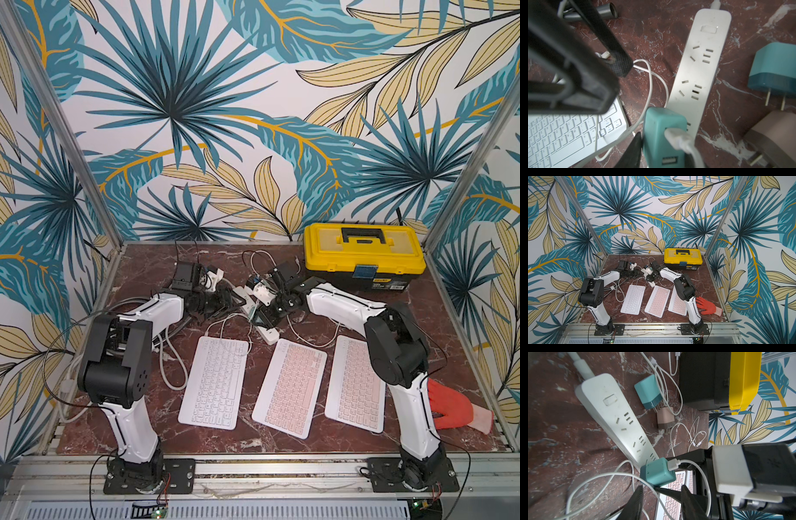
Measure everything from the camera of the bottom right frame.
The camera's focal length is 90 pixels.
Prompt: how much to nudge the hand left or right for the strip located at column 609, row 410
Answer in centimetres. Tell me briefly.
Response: Around 6.3 centimeters to the left.

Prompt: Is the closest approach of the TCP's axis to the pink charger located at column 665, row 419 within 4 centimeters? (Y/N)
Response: Y

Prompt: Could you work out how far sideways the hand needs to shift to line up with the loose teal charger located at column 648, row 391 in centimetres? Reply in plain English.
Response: Roughly 2.3 centimeters to the left for the loose teal charger located at column 648, row 391.

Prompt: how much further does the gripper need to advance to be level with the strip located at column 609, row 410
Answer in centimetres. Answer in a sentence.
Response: The strip located at column 609, row 410 is 5.2 centimeters ahead.

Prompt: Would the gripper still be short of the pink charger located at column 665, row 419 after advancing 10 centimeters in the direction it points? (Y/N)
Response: Y

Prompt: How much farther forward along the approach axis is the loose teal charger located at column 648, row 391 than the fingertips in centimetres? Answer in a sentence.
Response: That'd be 11.3 centimeters.

